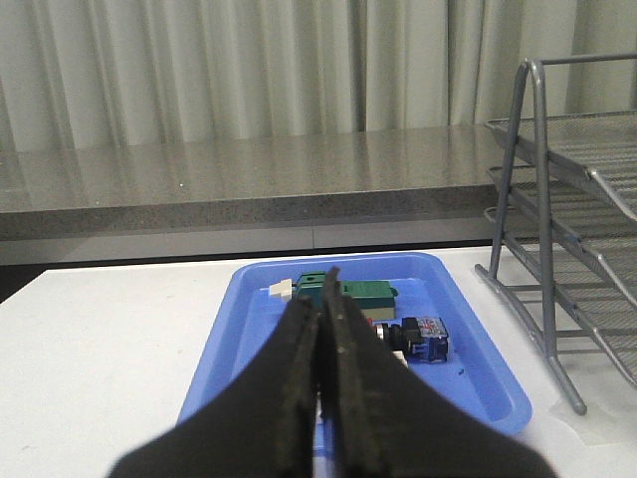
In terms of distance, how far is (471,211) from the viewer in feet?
2.36

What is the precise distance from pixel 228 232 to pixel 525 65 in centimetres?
46.7

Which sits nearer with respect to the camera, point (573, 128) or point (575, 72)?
point (573, 128)

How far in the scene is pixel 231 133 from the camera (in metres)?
1.35

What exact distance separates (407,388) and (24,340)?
1.989 feet

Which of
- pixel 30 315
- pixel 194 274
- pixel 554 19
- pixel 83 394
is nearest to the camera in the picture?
pixel 83 394

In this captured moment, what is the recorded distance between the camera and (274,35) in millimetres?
1268

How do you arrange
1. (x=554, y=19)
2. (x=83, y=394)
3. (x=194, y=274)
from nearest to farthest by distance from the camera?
(x=83, y=394), (x=194, y=274), (x=554, y=19)

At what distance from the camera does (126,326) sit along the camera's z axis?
573 millimetres

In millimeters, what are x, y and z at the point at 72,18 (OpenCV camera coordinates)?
(-623, -500, 1241)

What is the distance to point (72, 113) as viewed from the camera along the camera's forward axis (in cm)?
128.8

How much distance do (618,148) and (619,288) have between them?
0.32 meters

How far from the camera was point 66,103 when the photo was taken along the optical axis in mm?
1306

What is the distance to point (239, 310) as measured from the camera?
0.56m

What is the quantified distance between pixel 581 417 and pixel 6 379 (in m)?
0.53

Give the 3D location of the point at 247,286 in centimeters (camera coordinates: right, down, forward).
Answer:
(-9.0, 8.7, 61.4)

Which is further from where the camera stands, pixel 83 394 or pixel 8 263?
pixel 8 263

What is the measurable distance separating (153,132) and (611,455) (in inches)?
49.45

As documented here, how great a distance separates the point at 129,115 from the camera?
4.248ft

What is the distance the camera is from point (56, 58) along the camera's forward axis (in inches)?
50.05

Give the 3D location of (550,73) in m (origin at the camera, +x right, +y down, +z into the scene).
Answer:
(0.597, -0.370, 1.267)

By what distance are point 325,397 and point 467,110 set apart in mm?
1295
